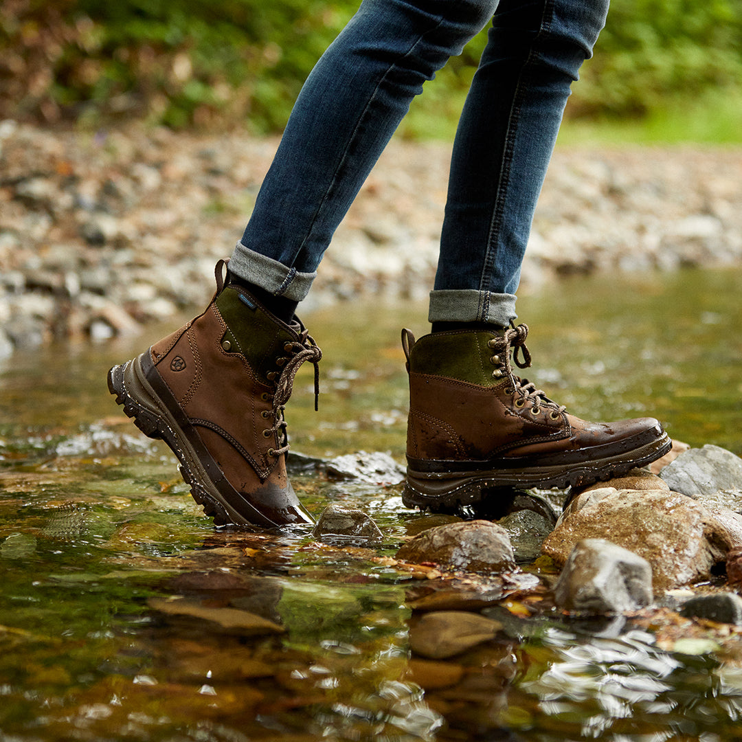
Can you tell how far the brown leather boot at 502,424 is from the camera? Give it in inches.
It's about 56.2 in away.

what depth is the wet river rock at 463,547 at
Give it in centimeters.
Somewhere near 125.0 cm.

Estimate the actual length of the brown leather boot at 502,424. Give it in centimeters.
Roughly 28.1 cm.

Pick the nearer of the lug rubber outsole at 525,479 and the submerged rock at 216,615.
The submerged rock is in front.

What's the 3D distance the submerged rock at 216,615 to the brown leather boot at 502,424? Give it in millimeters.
Just about 446 mm.

